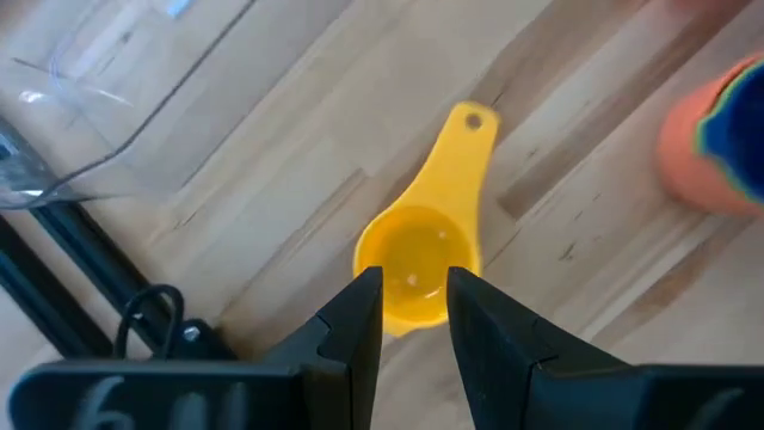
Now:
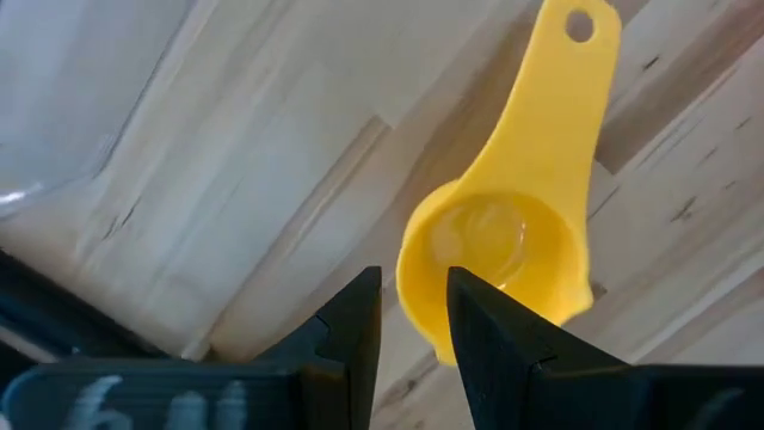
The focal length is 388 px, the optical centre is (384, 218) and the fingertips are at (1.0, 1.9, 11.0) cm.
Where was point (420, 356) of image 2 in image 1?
[384, 344]
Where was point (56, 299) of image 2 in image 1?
[127, 268]
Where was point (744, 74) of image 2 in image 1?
[593, 164]
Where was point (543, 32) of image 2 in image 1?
[452, 124]
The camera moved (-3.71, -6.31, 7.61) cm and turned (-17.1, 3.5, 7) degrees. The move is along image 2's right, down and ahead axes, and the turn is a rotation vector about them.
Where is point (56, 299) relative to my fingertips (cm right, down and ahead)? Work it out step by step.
Match in image 1: (127, 268)
Lens distortion: small
With the camera's turn undone = (127, 268) rotated by (17.1, -3.5, -7) degrees = (94, 185)
Disparity in y = 185 - 299 = -114 px
Pixels from centre = 185 - 218 = -33 px
Depth = (focal length * move down - pixels from centre * move ahead) / disparity = (388 * (-6.31) - (-33) * 7.61) / (-114) = (-2448.28 - (-251.13)) / (-114) = -2197.15 / (-114) = 19.3 cm
Right of the camera ≈ -16.6 cm
Down from the camera ≈ 4.1 cm
From the fingertips = (right, down, depth) - fingertips = (-16.6, 4.1, 19.3) - (1.0, 1.9, 11.0) = (-17.6, 2.2, 8.3) cm
Between the fingers? no
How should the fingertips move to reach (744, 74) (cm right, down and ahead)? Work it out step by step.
Match in image 1: (593, 164)
Lens distortion: small
With the camera's turn undone = (593, 164) rotated by (17.1, -3.5, -7) degrees = (567, 14)
Disparity in x = 567 - 744 = -177 px
Pixels from centre = 567 - 384 = 183 px
Depth = (focal length * move right - pixels from centre * move ahead) / disparity = (388 * (-3.71) - 183 * 7.61) / (-177) = (-1439.48 - 1392.63) / (-177) = -2832.11 / (-177) = 16.0 cm
Right of the camera ≈ 15.0 cm
Down from the camera ≈ -6.0 cm
From the fingertips = (right, down, depth) - fingertips = (15.0, -6.0, 16.0) - (1.0, 1.9, 11.0) = (14.0, -7.9, 5.0) cm
Between the fingers? no
